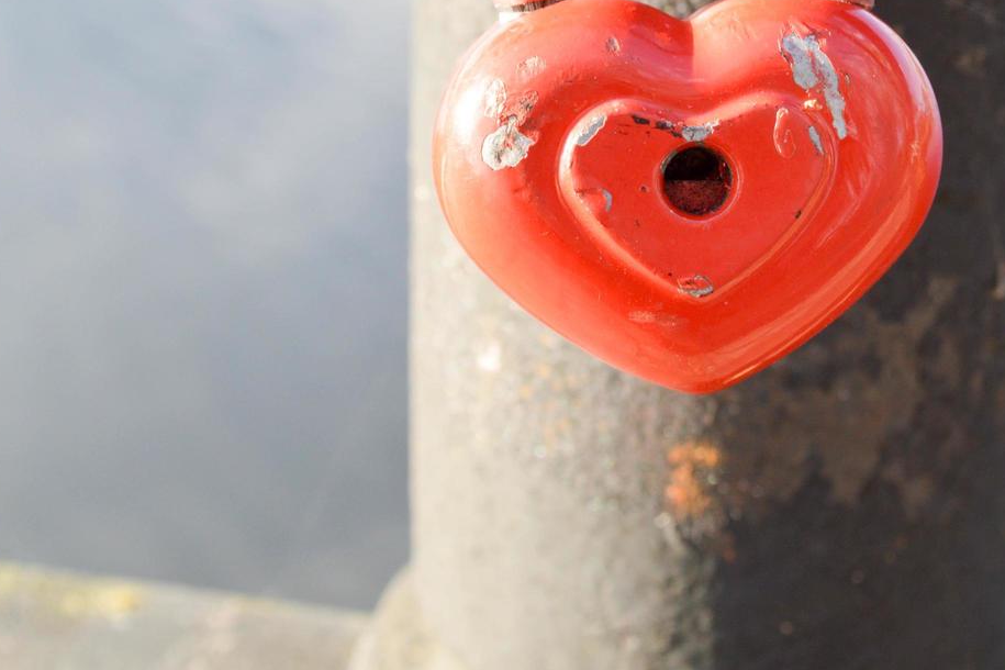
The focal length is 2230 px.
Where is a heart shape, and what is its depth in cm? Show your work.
Position in the image: (687, 174)
Opposite edges: (438, 183), (939, 164)
Apparent size = √((939 - 438)² + (183 - 164)²) = 501 px
Real size ≈ 7.5 cm
Depth = focal length · real size / apparent size = 2230 · 7.5 / 501 = 33.4 cm
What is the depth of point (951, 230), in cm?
46.1
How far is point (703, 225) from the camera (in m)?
0.33
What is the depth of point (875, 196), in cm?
33.7
